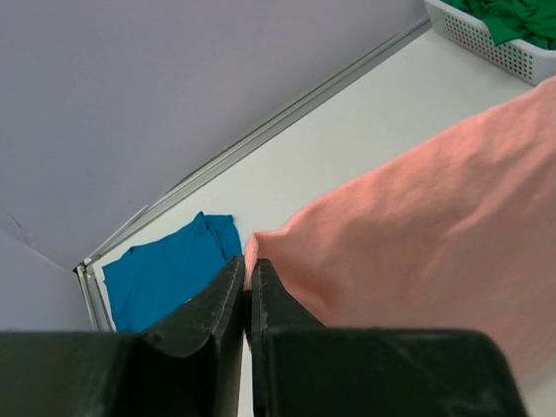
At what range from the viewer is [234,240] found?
0.710 meters

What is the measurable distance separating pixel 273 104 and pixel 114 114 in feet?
1.090

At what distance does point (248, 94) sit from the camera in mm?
782

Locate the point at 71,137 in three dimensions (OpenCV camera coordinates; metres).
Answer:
(-0.340, -0.117, 0.629)

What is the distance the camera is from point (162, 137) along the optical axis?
0.733 m

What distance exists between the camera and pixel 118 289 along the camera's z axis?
0.710 metres

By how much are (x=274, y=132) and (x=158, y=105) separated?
253 mm

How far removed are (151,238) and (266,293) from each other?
0.729 meters

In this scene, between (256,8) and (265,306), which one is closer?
(265,306)

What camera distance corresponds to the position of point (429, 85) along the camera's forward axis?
0.782 m

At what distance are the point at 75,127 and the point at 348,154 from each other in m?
0.483

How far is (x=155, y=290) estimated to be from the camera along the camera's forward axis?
0.688 meters

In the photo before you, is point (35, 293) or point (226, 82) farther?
point (226, 82)

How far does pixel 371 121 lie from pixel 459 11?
242mm

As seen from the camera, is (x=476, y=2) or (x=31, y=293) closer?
(x=31, y=293)

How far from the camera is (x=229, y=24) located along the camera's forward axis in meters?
0.657

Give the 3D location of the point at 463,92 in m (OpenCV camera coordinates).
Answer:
(0.350, -0.219, 0.748)

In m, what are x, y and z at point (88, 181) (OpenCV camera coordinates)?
(-0.348, -0.050, 0.701)

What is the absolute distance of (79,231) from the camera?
2.501 ft

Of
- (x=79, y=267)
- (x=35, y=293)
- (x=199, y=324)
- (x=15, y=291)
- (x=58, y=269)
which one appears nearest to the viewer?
(x=199, y=324)

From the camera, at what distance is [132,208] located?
0.804 meters

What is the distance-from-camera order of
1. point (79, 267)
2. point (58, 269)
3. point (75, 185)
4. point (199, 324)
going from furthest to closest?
point (79, 267) > point (58, 269) > point (75, 185) > point (199, 324)

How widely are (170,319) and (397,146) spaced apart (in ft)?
2.300
